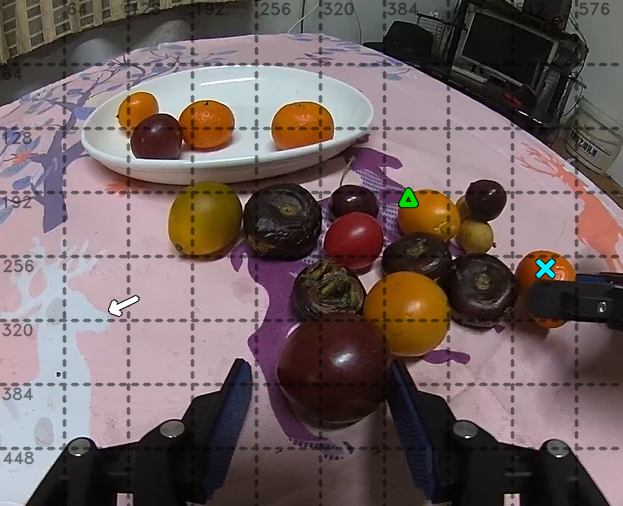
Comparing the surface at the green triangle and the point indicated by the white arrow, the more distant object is the surface at the green triangle.
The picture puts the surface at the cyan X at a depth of 0.14 m.
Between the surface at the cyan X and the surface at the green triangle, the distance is 0.09 m.
